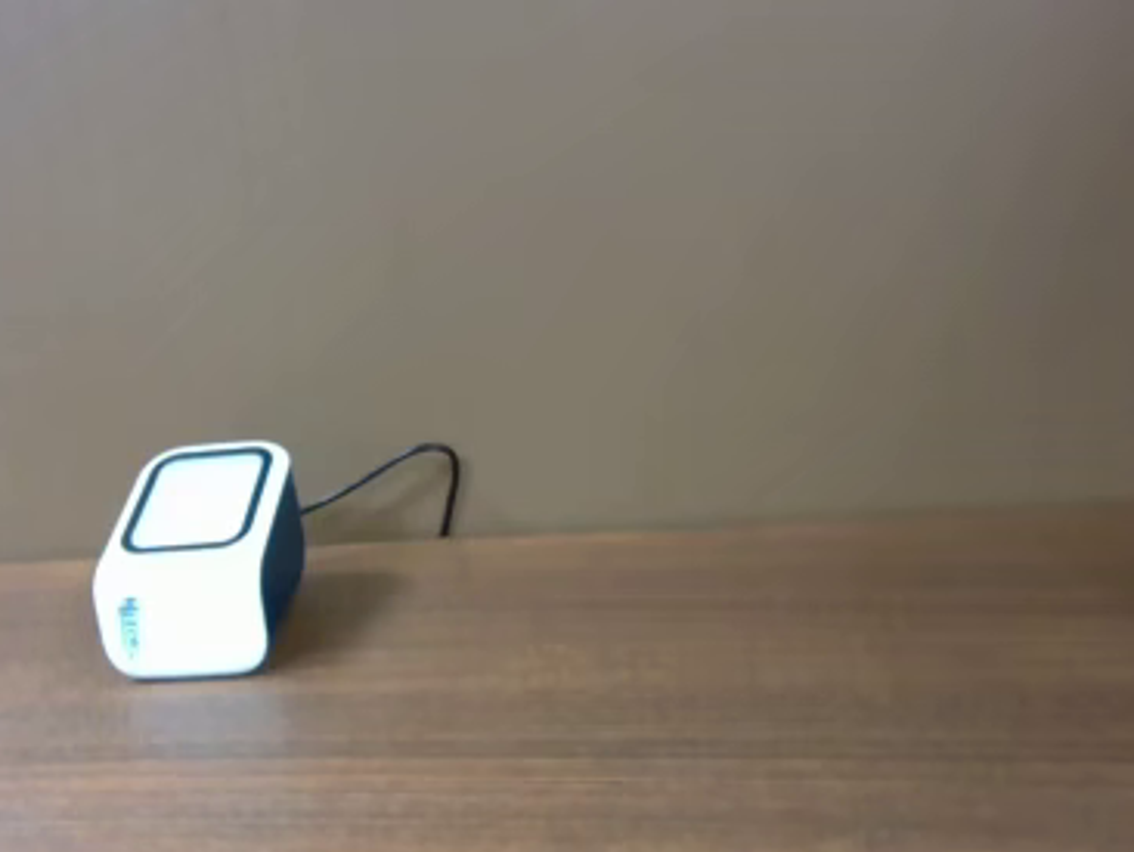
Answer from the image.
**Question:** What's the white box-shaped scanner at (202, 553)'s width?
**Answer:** 0.104 meters

